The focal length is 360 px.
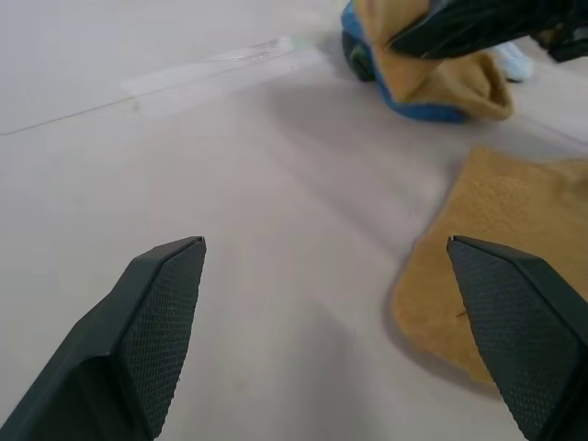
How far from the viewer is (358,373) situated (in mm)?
126

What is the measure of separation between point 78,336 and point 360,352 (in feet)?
0.319

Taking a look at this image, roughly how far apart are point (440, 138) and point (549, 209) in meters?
0.083

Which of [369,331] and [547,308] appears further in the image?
[369,331]

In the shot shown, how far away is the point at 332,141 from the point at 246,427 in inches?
6.84

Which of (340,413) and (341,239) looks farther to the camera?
(341,239)

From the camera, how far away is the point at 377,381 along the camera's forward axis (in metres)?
0.124

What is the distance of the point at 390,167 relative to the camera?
0.715ft

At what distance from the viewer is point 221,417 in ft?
0.363

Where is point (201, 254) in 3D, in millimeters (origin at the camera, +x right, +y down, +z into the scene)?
(-26, 9, 102)

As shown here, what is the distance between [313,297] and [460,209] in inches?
3.92

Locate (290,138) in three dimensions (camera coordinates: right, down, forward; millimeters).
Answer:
(-1, -55, 232)

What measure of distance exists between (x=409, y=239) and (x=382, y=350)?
0.208 ft

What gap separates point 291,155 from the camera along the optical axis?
21.7 centimetres

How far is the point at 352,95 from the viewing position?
0.931 ft

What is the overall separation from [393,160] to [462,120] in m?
0.083

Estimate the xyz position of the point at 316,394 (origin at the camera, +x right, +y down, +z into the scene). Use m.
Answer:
(0.008, 0.057, 0.120)

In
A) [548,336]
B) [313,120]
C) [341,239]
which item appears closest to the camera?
[548,336]

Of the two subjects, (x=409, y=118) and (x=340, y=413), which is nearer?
(x=340, y=413)

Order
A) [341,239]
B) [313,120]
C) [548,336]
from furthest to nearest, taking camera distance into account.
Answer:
[313,120] > [341,239] > [548,336]

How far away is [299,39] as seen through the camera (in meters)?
0.364

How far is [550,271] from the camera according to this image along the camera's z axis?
0.238 feet

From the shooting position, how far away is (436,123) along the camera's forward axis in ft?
0.859
